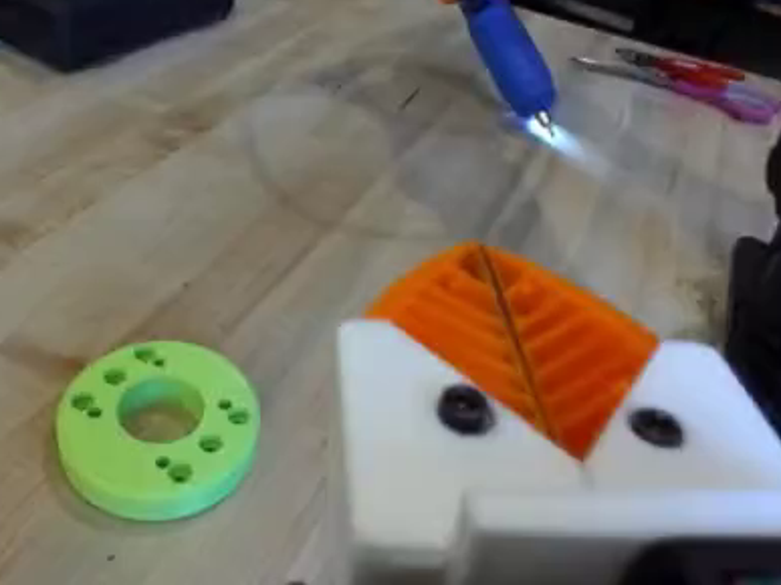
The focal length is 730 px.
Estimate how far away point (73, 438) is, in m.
0.310
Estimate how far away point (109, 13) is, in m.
0.624
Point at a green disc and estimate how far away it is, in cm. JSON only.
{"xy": [158, 410], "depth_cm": 34.5}
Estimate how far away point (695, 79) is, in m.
0.759
